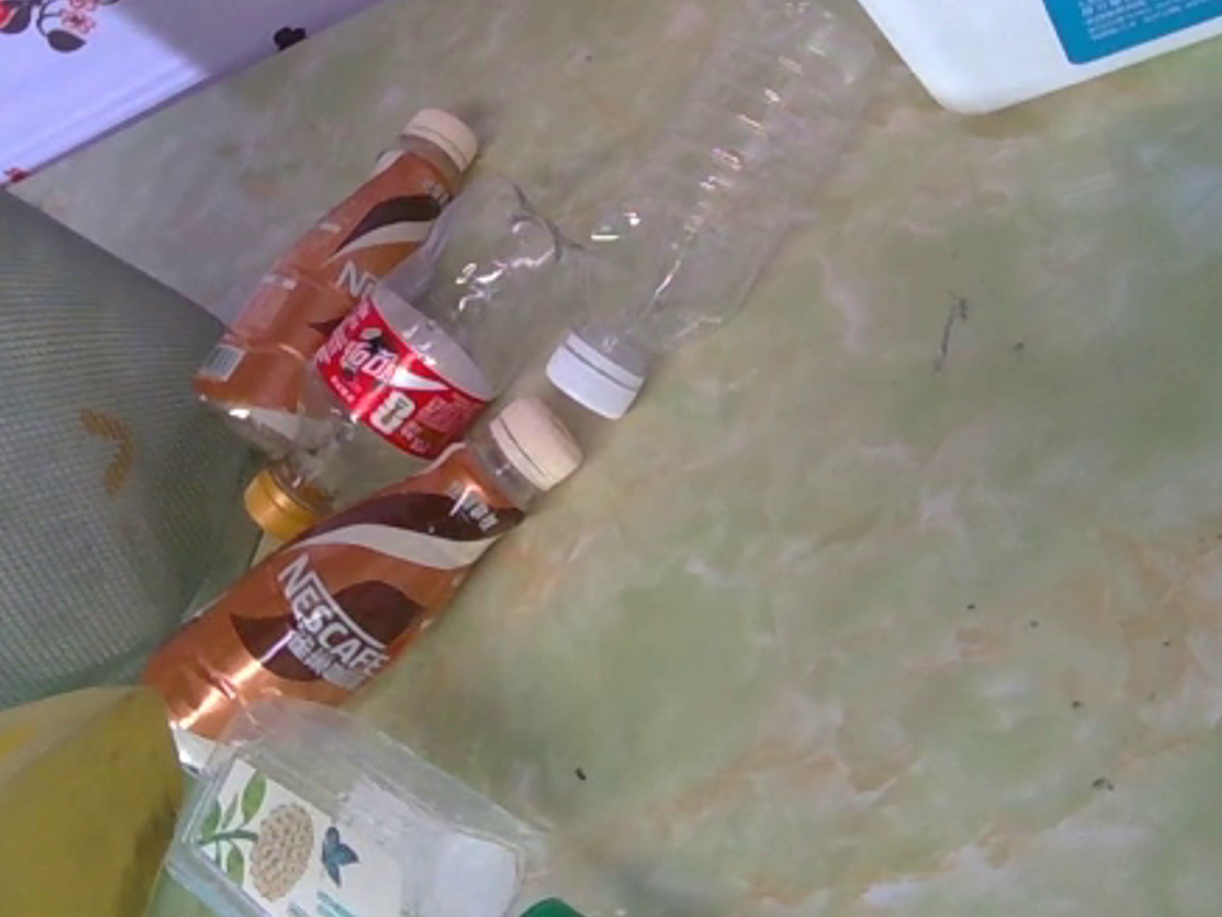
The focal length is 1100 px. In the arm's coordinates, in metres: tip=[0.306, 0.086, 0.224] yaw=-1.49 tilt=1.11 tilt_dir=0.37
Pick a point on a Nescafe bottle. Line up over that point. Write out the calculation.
Nescafe bottle: at (337, 607)
Spot straight below the gripper: (1192, 911)
Error right in the image ≈ -0.232 m
Error up in the image ≈ 0.097 m
Image right, in the arm's axes = (cos(yaw), sin(yaw)) = (cos(-1.49), sin(-1.49)) = (0.081, -0.997)
Image up, in the arm's axes = (-sin(yaw), cos(yaw)) = (0.997, 0.081)
Move = error right · image right + error up · image up = -0.232 · (0.081, -0.997) + 0.097 · (0.997, 0.081) = (0.078, 0.239) m
Goal = tip + move = (0.306, 0.086) + (0.078, 0.239) = (0.384, 0.325) m
Distance to move = √(0.078² + 0.239²) = 0.251 m
Lined up already (within 0.02 m)? 0.251 ≥ 0.02, so no
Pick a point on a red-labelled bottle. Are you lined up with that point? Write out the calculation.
Red-labelled bottle: at (393, 377)
Spot straight below the gripper: (1192, 911)
Error right in the image ≈ -0.215 m
Error up in the image ≈ 0.175 m
Image right, in the arm's axes = (cos(yaw), sin(yaw)) = (cos(-1.49), sin(-1.49)) = (0.081, -0.997)
Image up, in the arm's axes = (-sin(yaw), cos(yaw)) = (0.997, 0.081)
Move = error right · image right + error up · image up = -0.215 · (0.081, -0.997) + 0.175 · (0.997, 0.081) = (0.157, 0.229) m
Goal = tip + move = (0.306, 0.086) + (0.157, 0.229) = (0.463, 0.315) m
Distance to move = √(0.157² + 0.229²) = 0.278 m
Lined up (within 0.02 m)? 0.278 ≥ 0.02, so no
